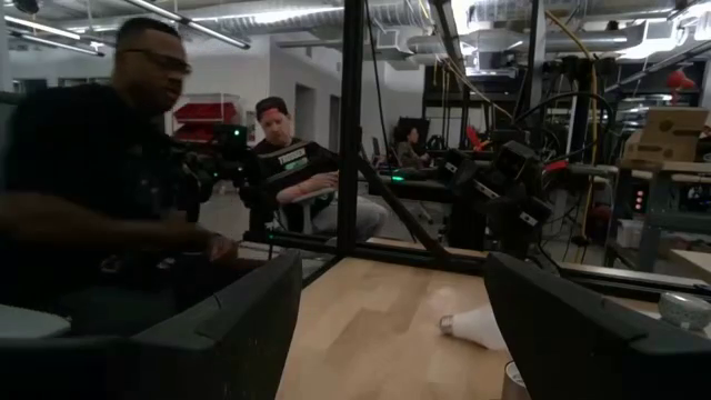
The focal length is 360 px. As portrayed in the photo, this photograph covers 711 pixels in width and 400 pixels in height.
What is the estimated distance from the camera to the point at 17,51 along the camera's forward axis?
4.01 meters

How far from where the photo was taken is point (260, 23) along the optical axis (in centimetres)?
354.0

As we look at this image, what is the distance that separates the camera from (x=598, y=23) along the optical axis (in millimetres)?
3351

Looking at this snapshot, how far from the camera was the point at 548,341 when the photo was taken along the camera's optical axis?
0.248ft

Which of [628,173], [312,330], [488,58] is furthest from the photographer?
[488,58]

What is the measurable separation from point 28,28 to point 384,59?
146.77 inches

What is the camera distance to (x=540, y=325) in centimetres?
7.8

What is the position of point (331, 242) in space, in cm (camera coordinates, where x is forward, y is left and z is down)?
(85.6, 6.2, 9.7)

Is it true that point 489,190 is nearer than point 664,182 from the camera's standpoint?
Yes

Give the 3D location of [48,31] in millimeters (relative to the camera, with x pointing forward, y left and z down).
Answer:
(3762, 3249, -1786)

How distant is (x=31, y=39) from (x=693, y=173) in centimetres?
582.1

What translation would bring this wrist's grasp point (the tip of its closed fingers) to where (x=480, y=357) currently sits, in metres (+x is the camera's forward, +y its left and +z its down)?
(0.339, -0.142, 0.175)

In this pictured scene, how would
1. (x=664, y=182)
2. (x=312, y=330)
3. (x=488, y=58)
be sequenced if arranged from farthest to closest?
(x=488, y=58), (x=664, y=182), (x=312, y=330)

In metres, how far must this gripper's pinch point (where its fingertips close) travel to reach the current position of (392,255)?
0.69

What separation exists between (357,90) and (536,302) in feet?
2.33

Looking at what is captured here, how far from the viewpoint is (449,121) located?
3943 millimetres

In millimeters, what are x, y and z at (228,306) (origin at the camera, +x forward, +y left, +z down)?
(71, 25, 20)

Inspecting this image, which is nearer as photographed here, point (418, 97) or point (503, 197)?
point (503, 197)

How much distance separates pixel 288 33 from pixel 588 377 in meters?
4.54

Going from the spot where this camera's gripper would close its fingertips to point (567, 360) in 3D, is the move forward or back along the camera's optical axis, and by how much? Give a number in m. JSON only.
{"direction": "back", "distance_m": 0.039}

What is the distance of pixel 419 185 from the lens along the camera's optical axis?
3.495 ft

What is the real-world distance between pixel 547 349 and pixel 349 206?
2.384 ft

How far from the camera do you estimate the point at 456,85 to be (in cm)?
393.7

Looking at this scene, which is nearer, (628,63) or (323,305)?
(323,305)

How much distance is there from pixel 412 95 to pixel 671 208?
2.71 metres

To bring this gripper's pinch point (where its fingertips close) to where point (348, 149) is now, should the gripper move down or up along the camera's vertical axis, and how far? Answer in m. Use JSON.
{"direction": "up", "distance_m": 0.129}

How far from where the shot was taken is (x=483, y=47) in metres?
3.69
